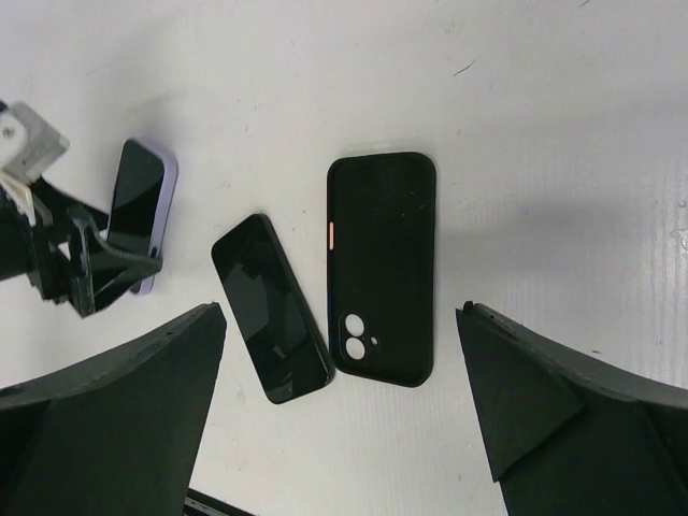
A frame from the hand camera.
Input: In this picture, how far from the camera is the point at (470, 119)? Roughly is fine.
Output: Roughly 24 centimetres
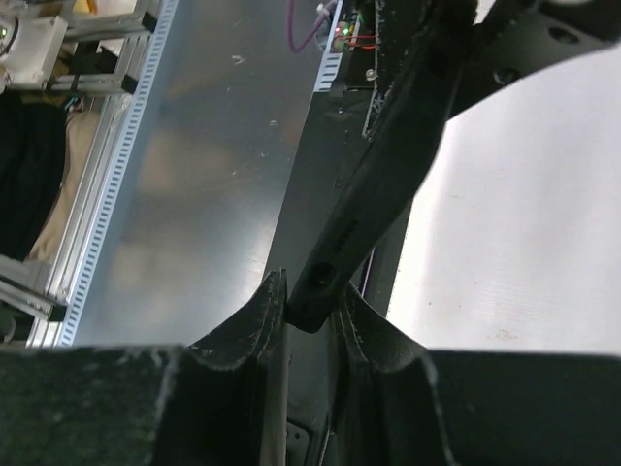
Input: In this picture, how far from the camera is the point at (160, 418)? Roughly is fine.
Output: Roughly 3 centimetres
